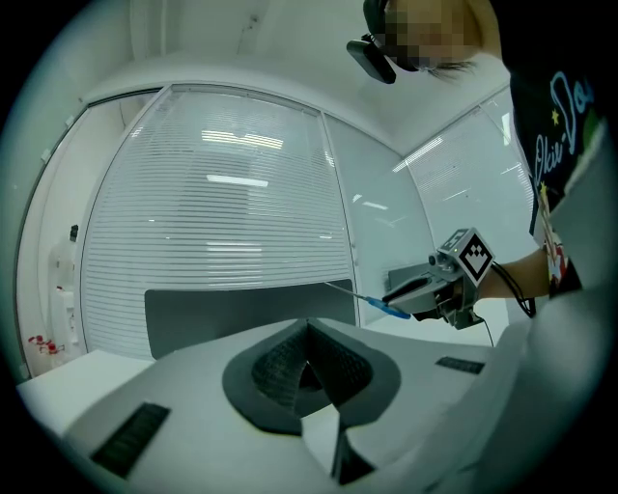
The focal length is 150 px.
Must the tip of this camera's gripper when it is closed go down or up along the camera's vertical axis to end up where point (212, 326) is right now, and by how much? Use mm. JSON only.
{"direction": "down", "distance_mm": 205}

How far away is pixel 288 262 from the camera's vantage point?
57.9 cm

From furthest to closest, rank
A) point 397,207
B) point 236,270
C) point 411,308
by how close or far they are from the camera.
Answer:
point 397,207 > point 236,270 > point 411,308

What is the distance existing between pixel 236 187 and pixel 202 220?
0.197 metres

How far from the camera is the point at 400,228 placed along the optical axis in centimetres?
101.9

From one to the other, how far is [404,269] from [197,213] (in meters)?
1.156

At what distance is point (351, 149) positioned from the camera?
101.4 centimetres

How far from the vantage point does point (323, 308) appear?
54.7 cm

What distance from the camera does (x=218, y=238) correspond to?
48.6 centimetres

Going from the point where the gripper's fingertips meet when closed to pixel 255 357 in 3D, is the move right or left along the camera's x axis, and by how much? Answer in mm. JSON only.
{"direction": "left", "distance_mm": 31}

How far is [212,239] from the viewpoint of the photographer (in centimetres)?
47.6

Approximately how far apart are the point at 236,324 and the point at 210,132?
2.946ft

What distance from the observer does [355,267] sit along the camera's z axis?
0.709 metres

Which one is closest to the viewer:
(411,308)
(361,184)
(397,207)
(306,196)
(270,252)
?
(411,308)

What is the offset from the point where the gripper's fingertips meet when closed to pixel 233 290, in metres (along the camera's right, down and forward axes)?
(-0.250, 0.099, 0.316)

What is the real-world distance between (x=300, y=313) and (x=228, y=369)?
0.504m

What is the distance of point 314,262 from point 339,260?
137 mm

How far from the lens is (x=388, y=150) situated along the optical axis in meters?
1.403

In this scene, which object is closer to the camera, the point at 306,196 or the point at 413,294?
the point at 413,294

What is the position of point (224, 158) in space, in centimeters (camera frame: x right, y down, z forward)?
(-39.0, -39.7, 56.5)

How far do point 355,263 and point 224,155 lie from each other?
832mm

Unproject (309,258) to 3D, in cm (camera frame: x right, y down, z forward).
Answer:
(0.5, 6.2, 62.4)

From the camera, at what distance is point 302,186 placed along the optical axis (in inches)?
27.91

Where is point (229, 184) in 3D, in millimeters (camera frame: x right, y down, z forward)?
(-336, -252, 550)

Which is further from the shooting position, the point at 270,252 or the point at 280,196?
the point at 280,196

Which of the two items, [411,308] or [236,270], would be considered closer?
[411,308]

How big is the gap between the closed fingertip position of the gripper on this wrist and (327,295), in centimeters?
49.1
